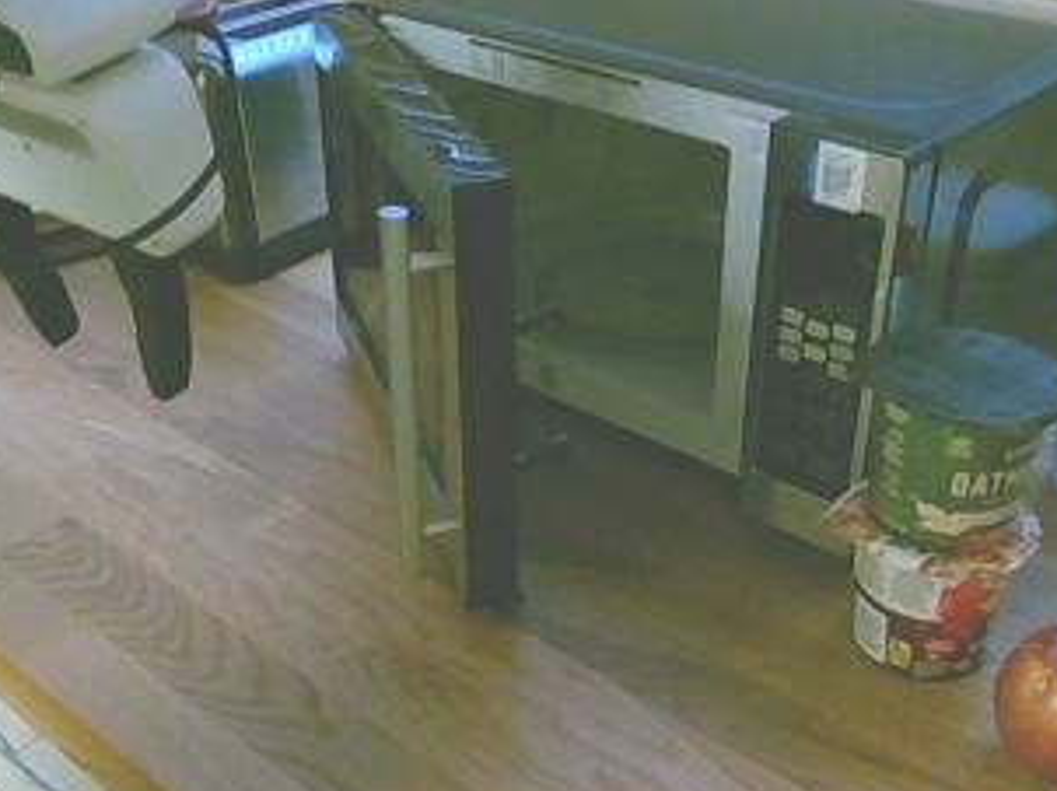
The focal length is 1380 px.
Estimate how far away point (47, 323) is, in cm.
68.2
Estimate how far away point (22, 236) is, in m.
0.66
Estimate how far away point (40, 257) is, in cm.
66.7
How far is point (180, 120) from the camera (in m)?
0.54
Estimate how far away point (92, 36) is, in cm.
50.6
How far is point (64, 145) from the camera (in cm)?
55.3
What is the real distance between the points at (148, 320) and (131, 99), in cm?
11.9
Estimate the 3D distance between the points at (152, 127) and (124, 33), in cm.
3.6
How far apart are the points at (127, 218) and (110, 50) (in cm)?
7.0
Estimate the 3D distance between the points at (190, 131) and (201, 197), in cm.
2.7
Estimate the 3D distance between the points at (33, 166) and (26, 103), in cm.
3.0
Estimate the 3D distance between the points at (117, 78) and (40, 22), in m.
0.03
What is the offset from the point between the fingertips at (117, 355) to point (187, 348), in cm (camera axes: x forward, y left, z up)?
-3.2, -4.2, 0.2
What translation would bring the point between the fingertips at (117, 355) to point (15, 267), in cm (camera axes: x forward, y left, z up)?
-1.0, 4.6, 4.2
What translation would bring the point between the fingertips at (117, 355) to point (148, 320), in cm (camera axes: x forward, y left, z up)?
-6.3, -3.3, 1.3
